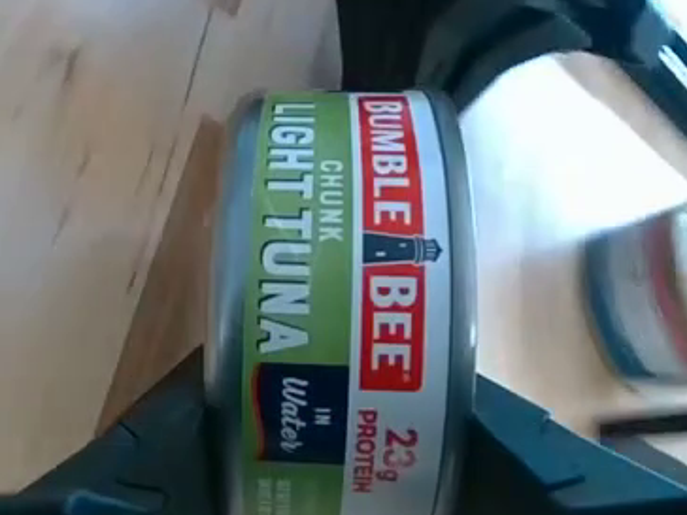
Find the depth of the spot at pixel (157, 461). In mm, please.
63
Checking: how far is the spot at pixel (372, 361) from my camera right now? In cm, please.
7.5
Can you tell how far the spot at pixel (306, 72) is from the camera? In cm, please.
21.5
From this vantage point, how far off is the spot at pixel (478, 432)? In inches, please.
3.0
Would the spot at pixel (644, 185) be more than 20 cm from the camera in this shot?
yep
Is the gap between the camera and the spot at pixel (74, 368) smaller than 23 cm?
yep
